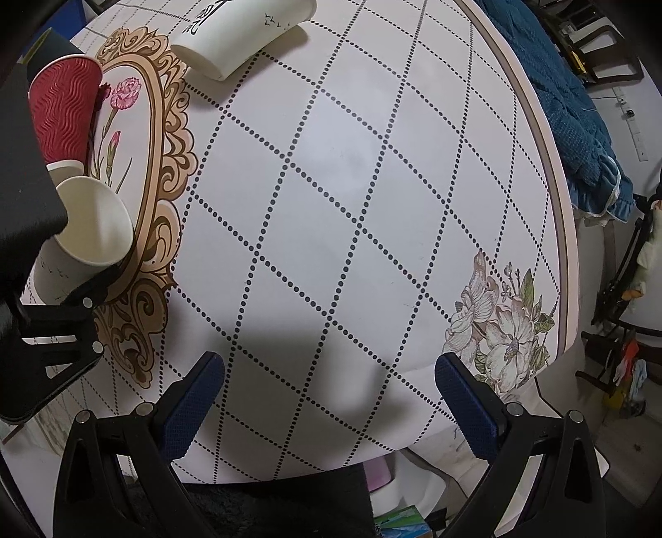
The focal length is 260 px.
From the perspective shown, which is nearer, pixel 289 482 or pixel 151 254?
pixel 151 254

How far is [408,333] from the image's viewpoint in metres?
0.18

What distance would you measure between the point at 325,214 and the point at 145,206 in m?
0.13

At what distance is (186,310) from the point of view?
0.16m

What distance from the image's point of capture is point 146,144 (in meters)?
0.14

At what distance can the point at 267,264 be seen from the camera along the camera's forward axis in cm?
16.1

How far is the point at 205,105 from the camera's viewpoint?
0.14 m

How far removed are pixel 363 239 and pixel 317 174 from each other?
0.171 feet

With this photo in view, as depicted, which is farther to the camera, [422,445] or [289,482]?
[422,445]

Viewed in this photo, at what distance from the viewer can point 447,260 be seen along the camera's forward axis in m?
0.17

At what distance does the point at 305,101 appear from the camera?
146 millimetres

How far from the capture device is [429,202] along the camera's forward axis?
16.4 cm

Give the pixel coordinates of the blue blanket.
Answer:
[571,104]

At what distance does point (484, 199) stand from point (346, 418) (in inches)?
8.09

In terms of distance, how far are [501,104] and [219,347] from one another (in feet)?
1.06

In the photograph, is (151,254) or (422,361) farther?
(422,361)

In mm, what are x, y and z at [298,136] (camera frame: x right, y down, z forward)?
(-20, -96, 150)

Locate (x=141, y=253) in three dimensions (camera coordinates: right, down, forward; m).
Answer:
(-0.139, -0.021, 0.151)
